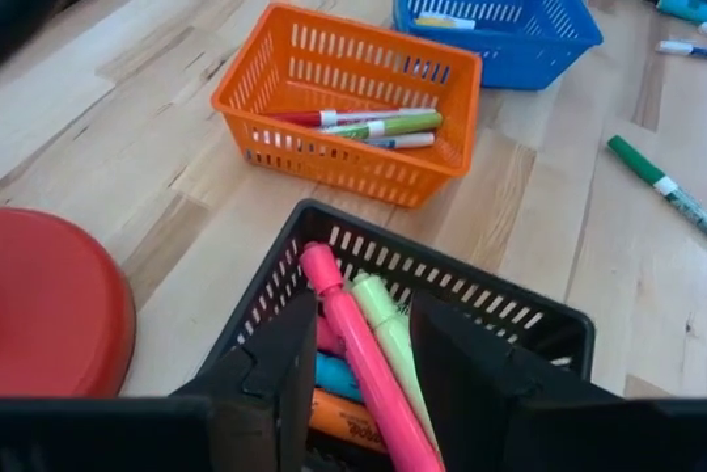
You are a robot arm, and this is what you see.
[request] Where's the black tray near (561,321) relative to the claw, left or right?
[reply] right
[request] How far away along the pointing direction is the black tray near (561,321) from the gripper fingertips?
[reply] 82 mm
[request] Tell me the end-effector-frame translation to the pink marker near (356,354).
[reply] right by 3 mm, down by 63 mm and forward by 73 mm
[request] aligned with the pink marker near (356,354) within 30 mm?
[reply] no
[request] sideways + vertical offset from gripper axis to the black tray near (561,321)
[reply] right by 102 mm and down by 51 mm
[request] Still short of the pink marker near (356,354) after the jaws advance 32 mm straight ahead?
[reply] yes
